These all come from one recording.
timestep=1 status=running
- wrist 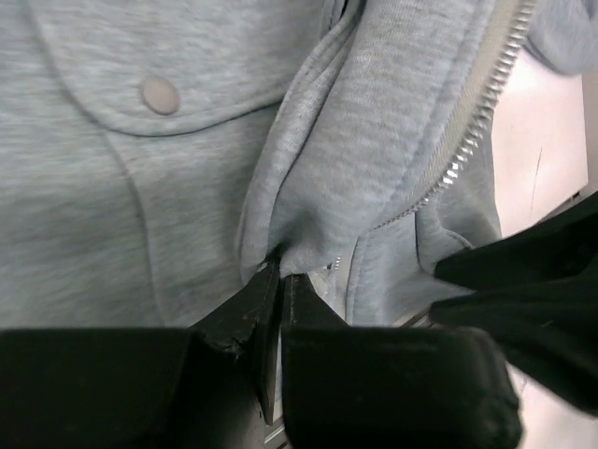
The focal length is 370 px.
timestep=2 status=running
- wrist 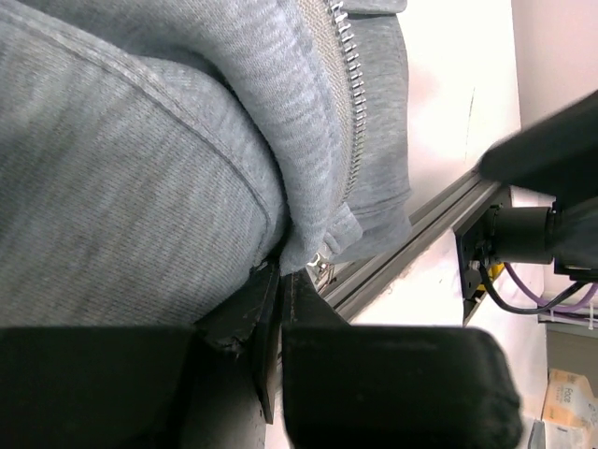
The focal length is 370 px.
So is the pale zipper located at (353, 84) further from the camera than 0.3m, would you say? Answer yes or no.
no
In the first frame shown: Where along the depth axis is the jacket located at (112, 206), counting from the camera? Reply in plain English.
Looks like 0.124m.
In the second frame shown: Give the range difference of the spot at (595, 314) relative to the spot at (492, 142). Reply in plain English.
0.123m farther.
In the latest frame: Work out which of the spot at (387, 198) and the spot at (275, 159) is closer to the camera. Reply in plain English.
The spot at (275, 159) is closest.
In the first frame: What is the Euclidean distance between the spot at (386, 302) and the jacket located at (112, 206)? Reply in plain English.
Looks like 0.161m.
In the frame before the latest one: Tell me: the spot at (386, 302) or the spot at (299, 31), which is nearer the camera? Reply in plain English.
The spot at (299, 31) sits closer.
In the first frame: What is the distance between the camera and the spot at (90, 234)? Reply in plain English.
About 0.120m from the camera.
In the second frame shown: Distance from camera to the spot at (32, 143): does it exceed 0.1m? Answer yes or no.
no
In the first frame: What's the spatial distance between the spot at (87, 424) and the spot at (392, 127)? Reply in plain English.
Just about 0.096m.
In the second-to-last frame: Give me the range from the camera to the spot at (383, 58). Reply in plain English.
0.101m, roughly.
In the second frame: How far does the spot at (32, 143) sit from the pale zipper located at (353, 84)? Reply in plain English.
Straight line: 0.106m.
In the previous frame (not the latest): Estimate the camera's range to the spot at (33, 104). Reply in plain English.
It's about 0.109m away.
